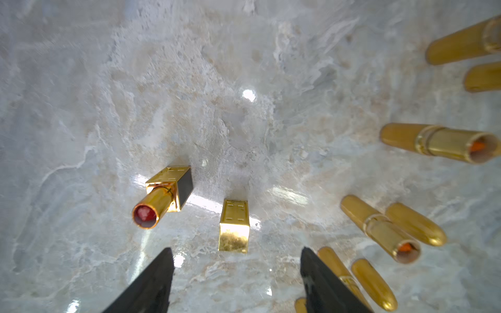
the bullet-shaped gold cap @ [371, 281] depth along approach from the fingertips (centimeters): 3.3
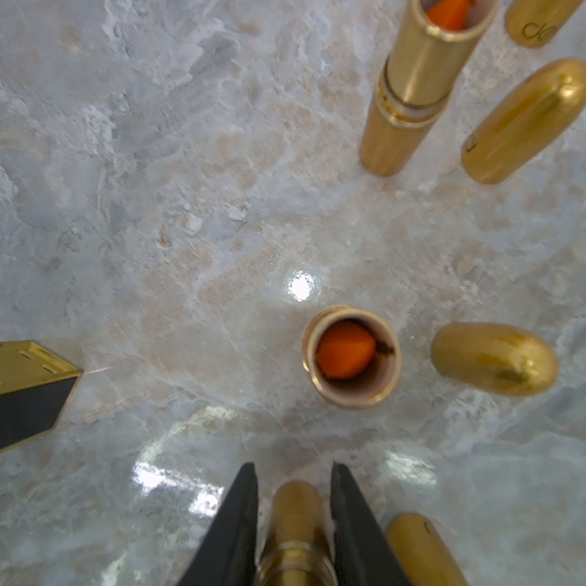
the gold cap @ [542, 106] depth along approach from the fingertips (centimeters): 3.7
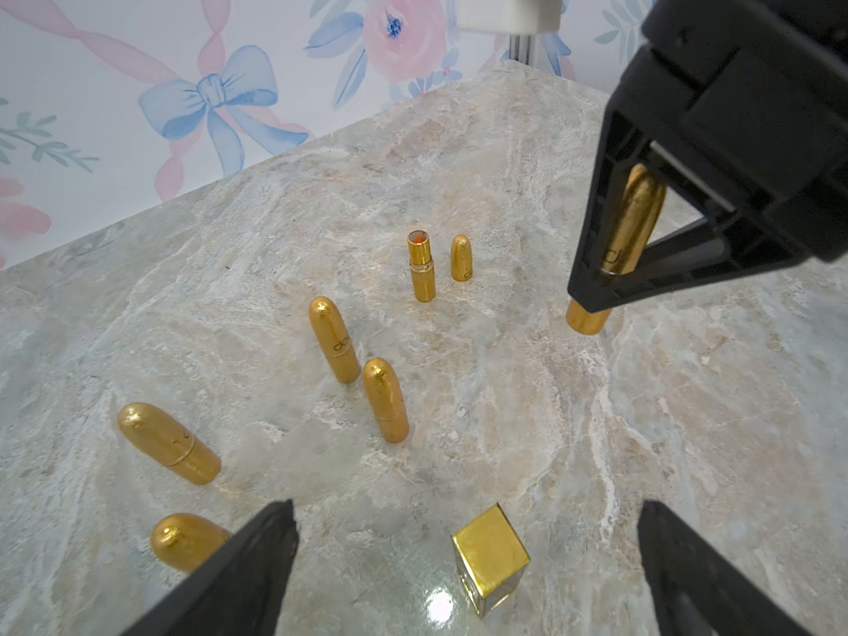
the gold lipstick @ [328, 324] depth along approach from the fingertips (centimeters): 14.5
